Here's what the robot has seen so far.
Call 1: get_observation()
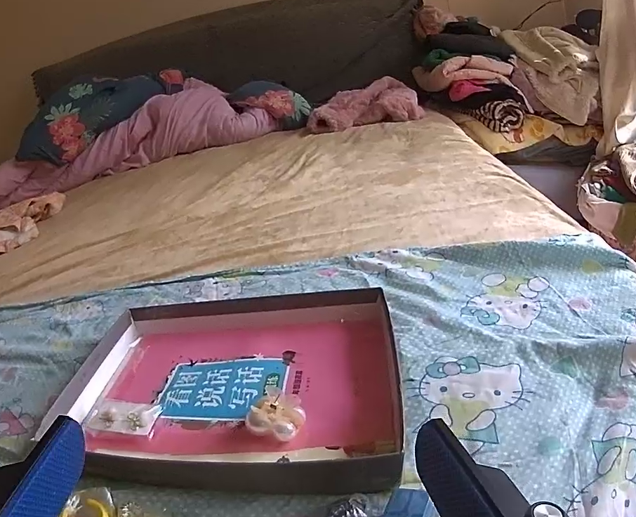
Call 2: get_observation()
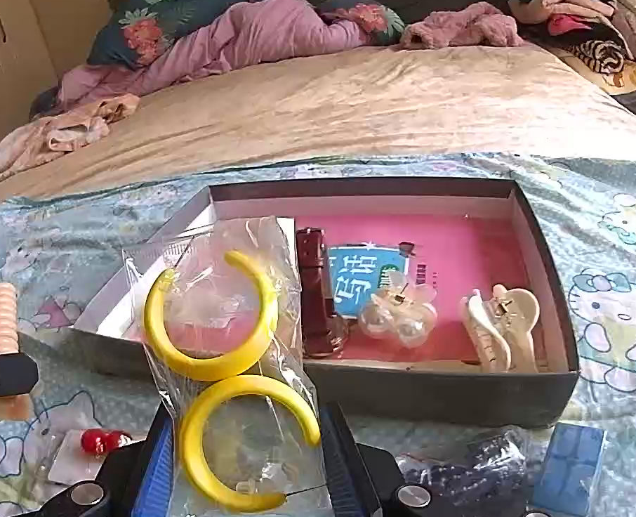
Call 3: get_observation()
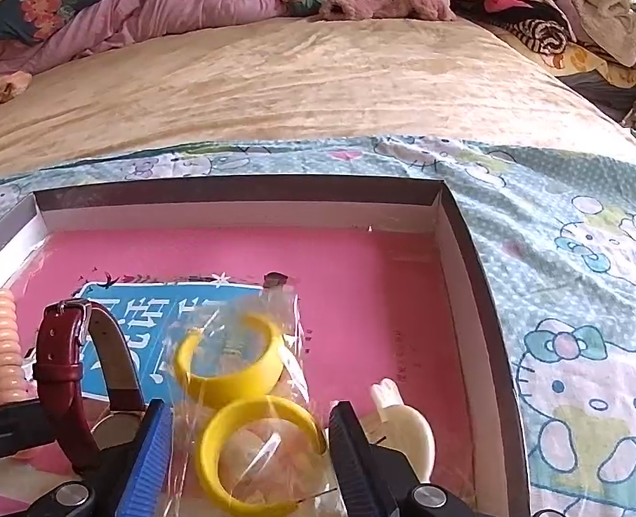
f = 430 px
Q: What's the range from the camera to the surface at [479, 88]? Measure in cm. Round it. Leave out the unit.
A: 59
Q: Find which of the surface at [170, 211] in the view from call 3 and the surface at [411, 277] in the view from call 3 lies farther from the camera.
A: surface at [170, 211] in the view from call 3
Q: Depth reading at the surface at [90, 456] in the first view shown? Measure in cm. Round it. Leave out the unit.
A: 27
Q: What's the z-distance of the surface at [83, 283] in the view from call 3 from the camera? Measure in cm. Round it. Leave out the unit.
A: 24
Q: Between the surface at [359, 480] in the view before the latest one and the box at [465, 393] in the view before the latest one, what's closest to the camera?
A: surface at [359, 480] in the view before the latest one
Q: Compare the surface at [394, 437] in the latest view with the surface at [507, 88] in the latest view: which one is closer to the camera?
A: surface at [394, 437] in the latest view
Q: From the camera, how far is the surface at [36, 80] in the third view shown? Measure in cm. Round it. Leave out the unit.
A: 101
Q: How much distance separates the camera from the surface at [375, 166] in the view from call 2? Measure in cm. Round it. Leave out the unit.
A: 50
